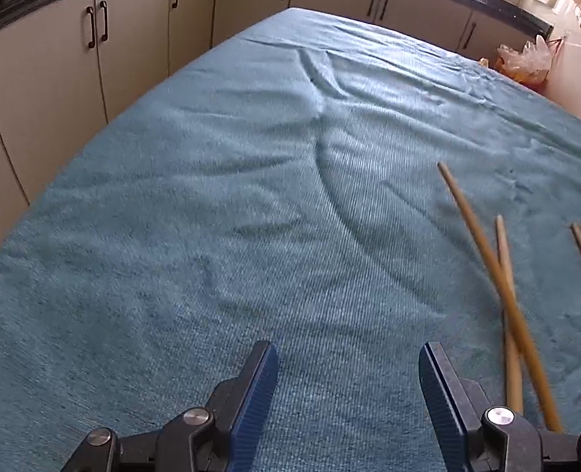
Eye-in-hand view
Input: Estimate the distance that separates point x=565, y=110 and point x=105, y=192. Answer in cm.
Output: Around 67.1 cm.
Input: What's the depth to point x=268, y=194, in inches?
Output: It's about 7.2 in away.
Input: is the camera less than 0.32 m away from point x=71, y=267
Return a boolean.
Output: true
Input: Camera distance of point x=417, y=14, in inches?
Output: About 44.0 in.
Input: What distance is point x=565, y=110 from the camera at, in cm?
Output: Around 43.9 cm.
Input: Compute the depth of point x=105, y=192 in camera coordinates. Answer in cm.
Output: Looks like 16.9 cm.
